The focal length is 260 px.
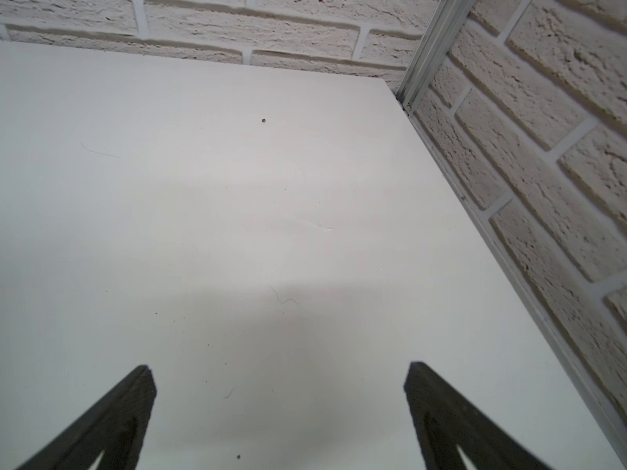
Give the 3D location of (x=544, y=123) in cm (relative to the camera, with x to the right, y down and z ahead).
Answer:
(22.6, -10.3, 28.8)

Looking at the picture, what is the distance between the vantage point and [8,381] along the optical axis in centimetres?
13.3

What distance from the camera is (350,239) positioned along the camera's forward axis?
10.00 inches

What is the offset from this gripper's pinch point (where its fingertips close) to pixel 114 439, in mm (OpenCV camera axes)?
(-46, 4, -26)

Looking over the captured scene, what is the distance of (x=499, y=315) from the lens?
0.253 m

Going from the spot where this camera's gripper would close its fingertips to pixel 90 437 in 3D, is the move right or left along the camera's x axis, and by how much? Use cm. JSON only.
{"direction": "left", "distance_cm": 4.5}

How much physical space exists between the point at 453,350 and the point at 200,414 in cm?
18.8

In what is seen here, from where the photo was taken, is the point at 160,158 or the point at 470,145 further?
the point at 470,145

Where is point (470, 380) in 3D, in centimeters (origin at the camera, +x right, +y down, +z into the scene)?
(11.3, 10.0, 20.9)

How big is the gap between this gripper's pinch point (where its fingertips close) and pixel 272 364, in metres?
0.090

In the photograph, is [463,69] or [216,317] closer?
[216,317]

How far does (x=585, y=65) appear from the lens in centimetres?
26.0

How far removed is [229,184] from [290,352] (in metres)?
0.158

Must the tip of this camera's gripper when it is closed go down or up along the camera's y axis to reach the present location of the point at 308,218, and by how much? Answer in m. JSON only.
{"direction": "up", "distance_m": 0.064}

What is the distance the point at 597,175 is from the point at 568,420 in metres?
0.187

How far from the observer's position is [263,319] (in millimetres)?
192

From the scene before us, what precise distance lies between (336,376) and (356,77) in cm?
43.1

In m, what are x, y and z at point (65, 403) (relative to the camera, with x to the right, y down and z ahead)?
(-0.141, 0.090, 0.136)

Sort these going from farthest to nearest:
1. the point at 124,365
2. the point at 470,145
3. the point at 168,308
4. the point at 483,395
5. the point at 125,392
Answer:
1. the point at 470,145
2. the point at 483,395
3. the point at 168,308
4. the point at 124,365
5. the point at 125,392

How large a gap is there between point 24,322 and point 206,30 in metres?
0.377

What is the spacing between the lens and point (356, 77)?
1.473 ft

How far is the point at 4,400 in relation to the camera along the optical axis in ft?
0.422

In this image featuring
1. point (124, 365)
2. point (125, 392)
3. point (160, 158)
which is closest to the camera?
point (125, 392)

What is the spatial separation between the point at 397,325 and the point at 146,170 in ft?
0.854

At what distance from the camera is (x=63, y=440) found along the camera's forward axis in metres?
0.058

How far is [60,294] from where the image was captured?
0.163 metres
